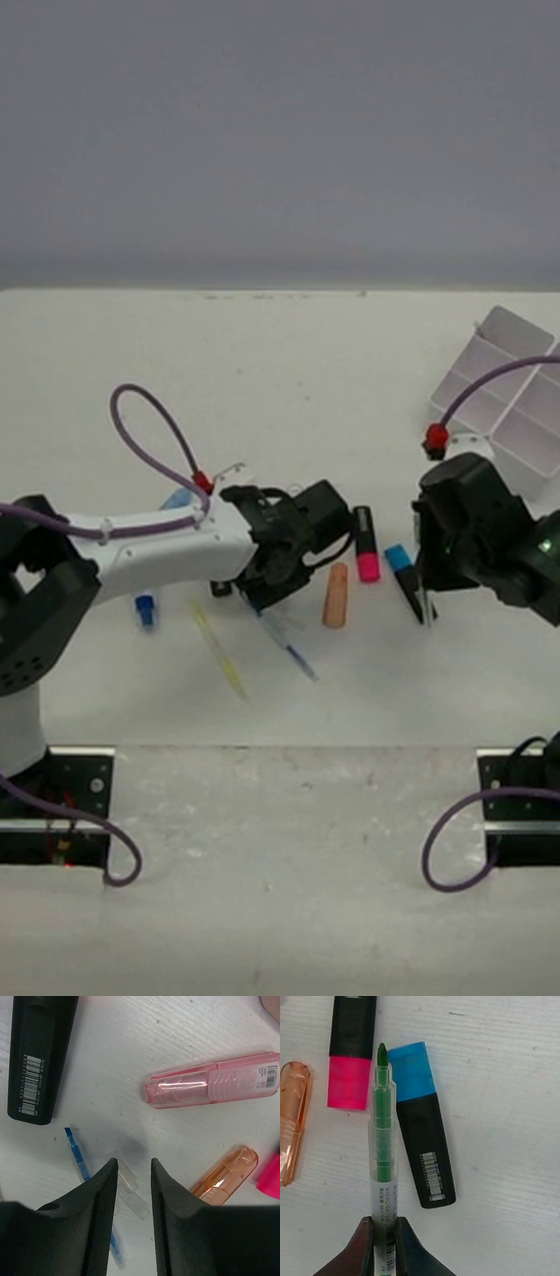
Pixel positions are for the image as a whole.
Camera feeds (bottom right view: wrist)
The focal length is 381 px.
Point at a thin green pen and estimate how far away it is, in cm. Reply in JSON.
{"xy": [382, 1126], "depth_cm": 10.9}
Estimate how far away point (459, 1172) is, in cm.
25.6
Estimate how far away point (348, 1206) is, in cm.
27.2
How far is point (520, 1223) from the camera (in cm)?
25.8
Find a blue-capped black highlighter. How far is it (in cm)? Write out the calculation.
Location: (419, 1126)
Opposite edges: (405, 1045), (437, 1206)
Span in the image = sqrt((437 - 405)**2 + (1206 - 1045)**2) = 164 px
Physical span ~ 10.4 cm
Depth = focal length * physical span / span in the image = 381 * 10.4 / 164 = 24.2 cm
